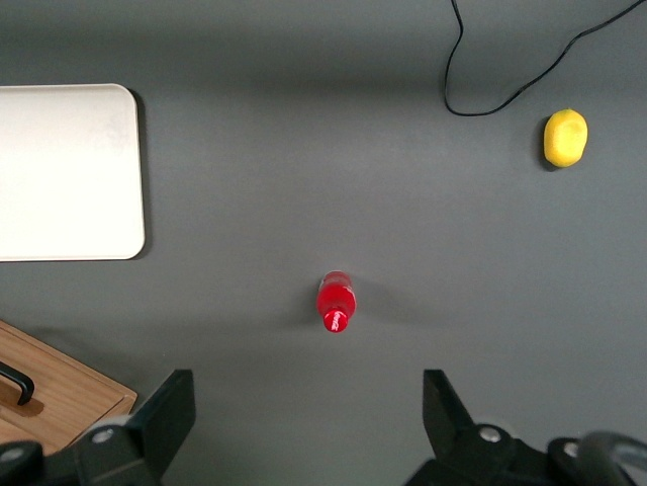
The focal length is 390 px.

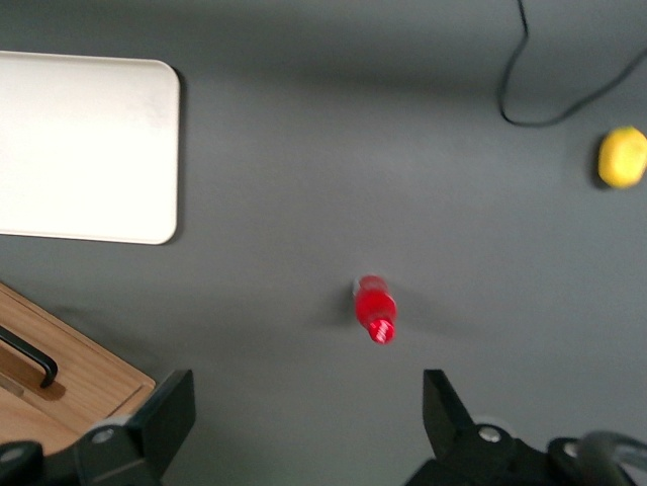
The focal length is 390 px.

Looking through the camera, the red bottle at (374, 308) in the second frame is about 46 cm away.
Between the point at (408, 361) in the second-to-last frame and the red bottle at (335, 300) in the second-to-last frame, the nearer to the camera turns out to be the red bottle at (335, 300) in the second-to-last frame.
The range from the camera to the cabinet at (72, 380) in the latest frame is 52 cm.
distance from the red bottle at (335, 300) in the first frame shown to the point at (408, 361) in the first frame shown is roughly 24 cm
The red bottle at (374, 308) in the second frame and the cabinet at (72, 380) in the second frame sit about 42 cm from each other.
